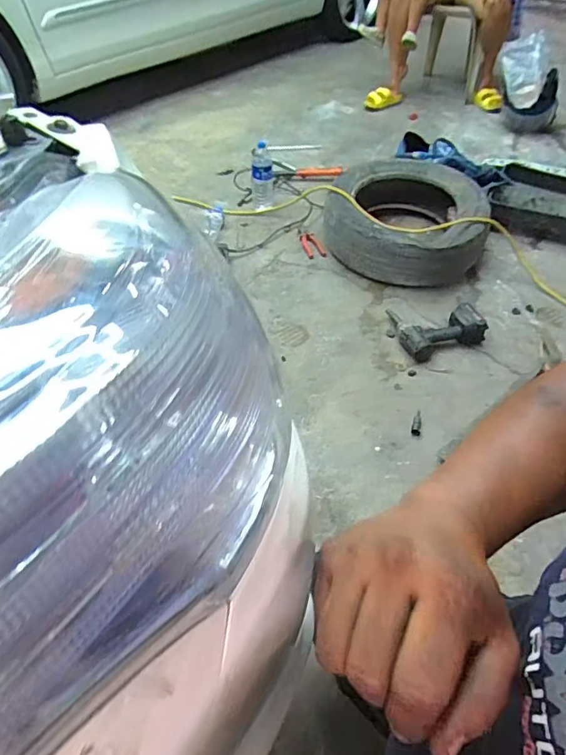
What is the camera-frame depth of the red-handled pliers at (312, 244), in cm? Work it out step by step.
Edge pixels: (308, 232), (323, 257)
Actual size across the line of sight ~ 10.4 cm
Size in the image = sqrt((323 - 308)**2 + (257 - 232)**2) = 29 px
Focal length ~ 480 px
Depth = focal length * actual size / size in the image = 480 * 10.4 / 29 = 172.1 cm
